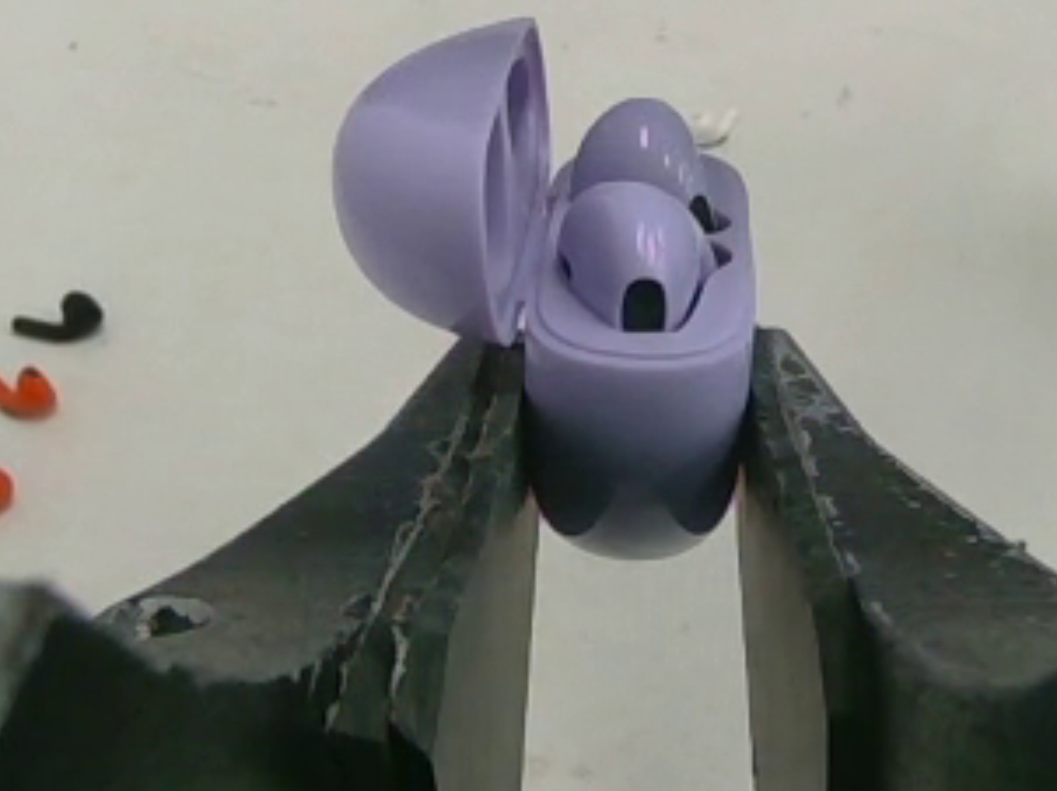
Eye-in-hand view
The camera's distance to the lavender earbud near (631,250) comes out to 12.0 cm.
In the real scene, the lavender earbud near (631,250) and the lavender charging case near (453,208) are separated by 1.6 cm, point to point.
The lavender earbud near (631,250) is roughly 1.4 cm across.
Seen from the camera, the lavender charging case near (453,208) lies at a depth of 11.5 cm.
